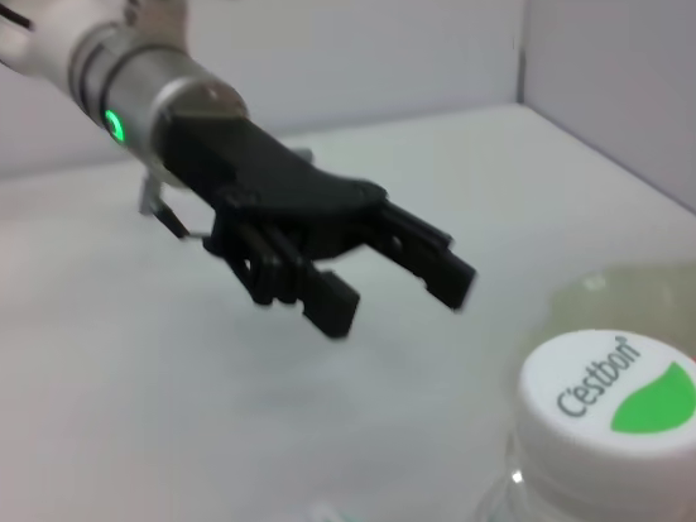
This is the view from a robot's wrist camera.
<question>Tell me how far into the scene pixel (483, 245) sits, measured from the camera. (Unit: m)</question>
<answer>~0.639 meters</answer>
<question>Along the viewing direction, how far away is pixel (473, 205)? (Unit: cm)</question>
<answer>~70.1 centimeters</answer>
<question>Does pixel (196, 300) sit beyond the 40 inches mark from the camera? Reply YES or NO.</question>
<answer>NO</answer>
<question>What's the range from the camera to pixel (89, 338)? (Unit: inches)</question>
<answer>~21.5 inches</answer>
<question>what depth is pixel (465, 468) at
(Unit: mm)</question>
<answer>~425 millimeters</answer>
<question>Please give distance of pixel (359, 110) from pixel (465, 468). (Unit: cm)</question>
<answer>~52.1 centimeters</answer>
